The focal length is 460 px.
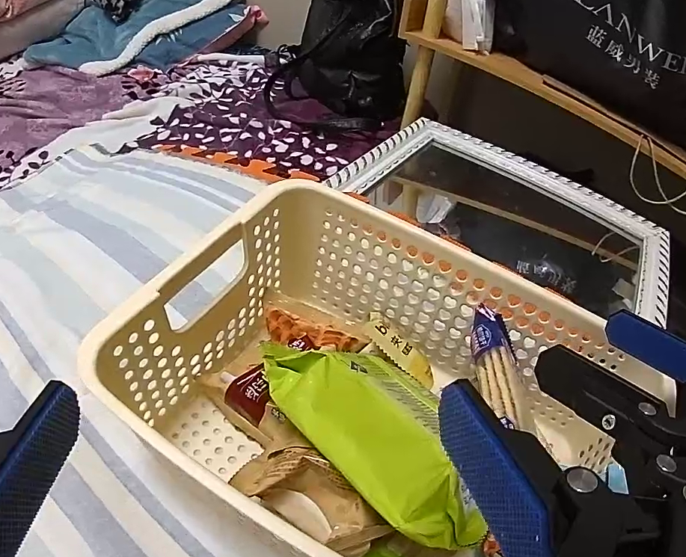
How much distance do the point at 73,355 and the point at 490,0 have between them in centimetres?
70.4

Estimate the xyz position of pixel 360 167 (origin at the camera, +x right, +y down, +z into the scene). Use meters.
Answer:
(0.024, -0.132, 0.542)

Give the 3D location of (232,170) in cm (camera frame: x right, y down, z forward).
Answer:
(-12.2, -12.1, 49.6)

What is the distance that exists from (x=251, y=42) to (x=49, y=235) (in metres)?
0.925

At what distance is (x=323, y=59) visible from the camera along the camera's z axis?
2.623 feet

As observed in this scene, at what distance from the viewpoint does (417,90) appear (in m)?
0.690

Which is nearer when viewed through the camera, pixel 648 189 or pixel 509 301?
pixel 509 301

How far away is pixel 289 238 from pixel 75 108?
0.711 m

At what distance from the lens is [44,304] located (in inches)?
12.60

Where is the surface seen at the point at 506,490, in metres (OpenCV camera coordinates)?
(0.034, 0.042, 0.081)

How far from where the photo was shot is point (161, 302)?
218 millimetres

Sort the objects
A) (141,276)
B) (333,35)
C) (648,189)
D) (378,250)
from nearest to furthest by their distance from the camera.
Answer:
(378,250), (141,276), (648,189), (333,35)

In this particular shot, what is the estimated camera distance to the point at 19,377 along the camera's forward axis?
0.267 metres

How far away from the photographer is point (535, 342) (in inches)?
10.74

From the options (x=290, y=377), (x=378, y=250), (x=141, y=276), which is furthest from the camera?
(x=141, y=276)

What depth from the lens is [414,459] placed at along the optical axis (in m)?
0.185

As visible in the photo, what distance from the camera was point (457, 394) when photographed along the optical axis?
0.109 m

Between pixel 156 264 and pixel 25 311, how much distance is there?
12.3 cm

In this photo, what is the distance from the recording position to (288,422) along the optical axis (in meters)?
0.250

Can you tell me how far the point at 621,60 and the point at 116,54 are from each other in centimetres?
103.5

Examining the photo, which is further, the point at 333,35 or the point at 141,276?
the point at 333,35

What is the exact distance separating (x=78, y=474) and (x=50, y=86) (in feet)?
3.024

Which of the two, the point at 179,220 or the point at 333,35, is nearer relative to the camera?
the point at 179,220
